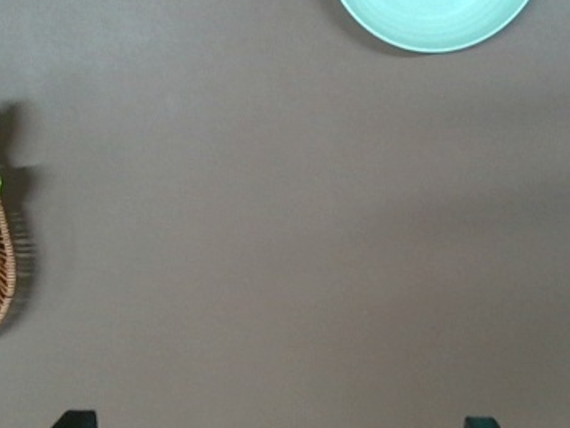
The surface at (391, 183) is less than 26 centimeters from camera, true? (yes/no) no
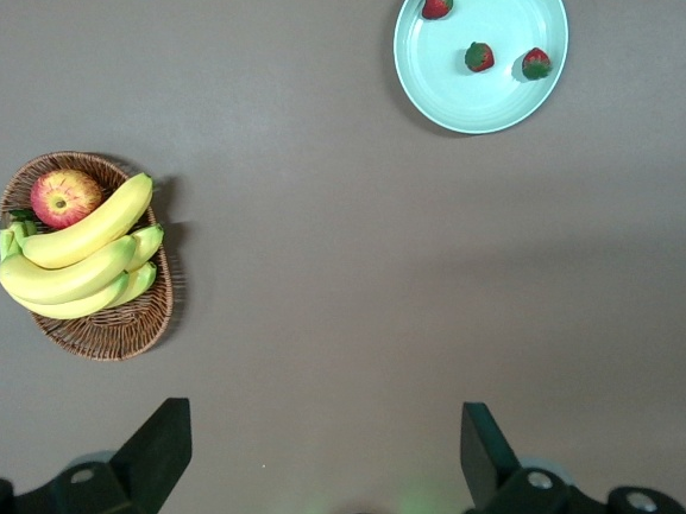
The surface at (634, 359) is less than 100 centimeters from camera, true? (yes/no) yes
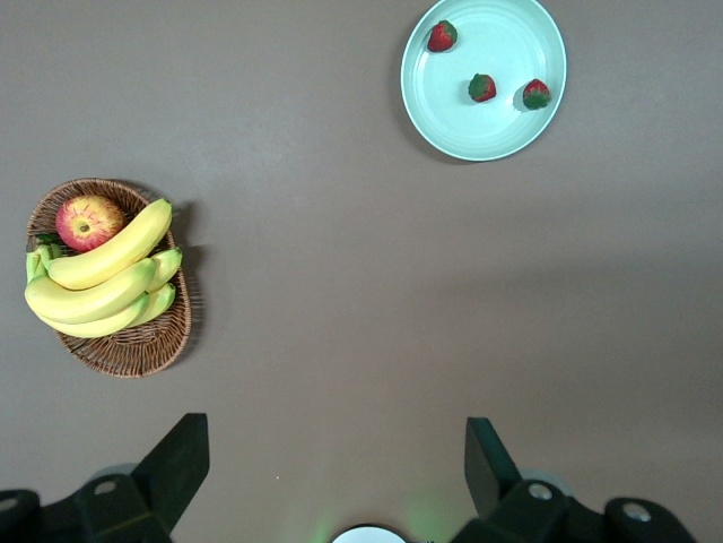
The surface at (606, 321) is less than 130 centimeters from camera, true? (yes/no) yes
